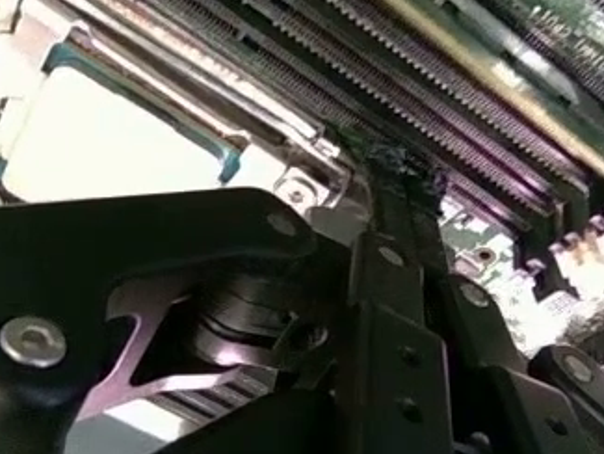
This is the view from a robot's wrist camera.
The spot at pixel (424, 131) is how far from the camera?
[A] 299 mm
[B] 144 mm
B
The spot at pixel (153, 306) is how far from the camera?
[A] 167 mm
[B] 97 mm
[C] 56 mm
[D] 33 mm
B
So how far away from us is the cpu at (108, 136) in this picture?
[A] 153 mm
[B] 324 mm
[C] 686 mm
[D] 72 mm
A
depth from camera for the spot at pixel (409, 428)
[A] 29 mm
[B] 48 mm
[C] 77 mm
C
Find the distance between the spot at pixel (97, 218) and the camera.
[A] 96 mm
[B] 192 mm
A
